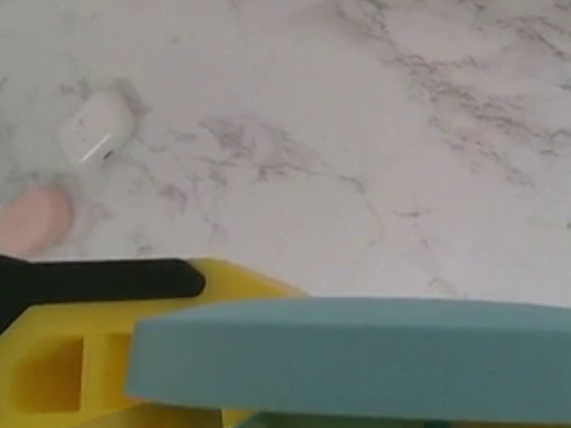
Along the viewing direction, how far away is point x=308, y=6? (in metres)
About 0.494 m

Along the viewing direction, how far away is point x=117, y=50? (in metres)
About 0.574 m

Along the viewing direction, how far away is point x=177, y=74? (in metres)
About 0.541 m

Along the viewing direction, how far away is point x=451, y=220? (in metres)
About 0.428 m

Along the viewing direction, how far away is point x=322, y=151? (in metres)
About 0.476 m

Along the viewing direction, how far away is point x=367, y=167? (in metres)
About 0.458 m

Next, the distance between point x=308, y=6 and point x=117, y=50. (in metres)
About 0.161 m

